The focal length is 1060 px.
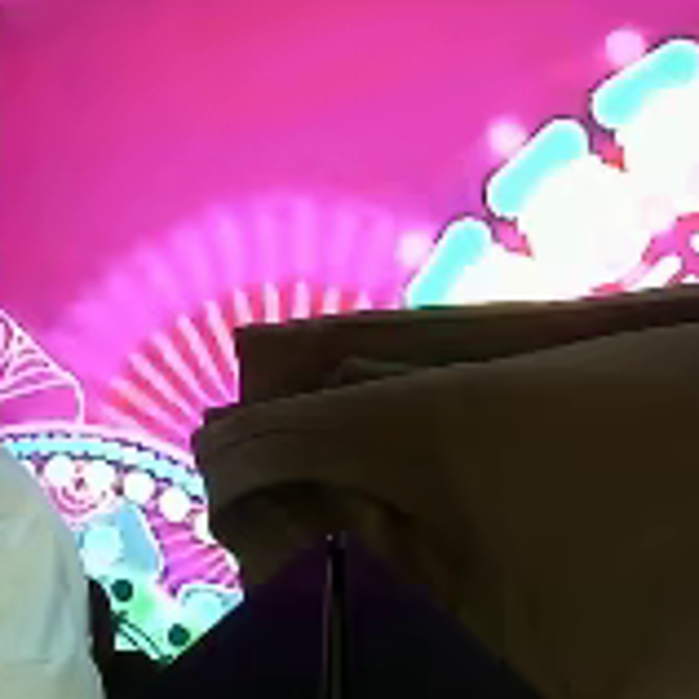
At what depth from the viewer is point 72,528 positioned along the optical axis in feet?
1.76

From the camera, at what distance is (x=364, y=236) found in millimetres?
504

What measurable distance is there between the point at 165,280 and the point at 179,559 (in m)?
0.14

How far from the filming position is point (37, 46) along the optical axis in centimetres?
52.7

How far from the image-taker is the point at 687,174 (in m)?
0.48

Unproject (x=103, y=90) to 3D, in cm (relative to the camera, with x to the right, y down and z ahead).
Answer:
(-12.0, -12.6, 52.1)

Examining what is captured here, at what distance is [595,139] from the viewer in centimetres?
48.4

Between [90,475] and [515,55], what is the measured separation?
0.946 feet

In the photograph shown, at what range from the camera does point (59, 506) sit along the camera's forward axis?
53.7 cm

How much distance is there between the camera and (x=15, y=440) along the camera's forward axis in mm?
539

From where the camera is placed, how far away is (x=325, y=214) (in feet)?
1.66

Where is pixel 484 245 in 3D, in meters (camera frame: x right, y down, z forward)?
(0.062, -0.048, 0.495)

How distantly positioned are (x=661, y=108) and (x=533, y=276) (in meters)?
0.09

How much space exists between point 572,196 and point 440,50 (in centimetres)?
9.1

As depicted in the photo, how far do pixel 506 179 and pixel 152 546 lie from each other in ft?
0.81

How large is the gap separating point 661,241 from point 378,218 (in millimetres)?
129

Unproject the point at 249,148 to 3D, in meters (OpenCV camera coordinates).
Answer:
(-0.048, -0.096, 0.511)

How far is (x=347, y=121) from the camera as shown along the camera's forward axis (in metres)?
0.50
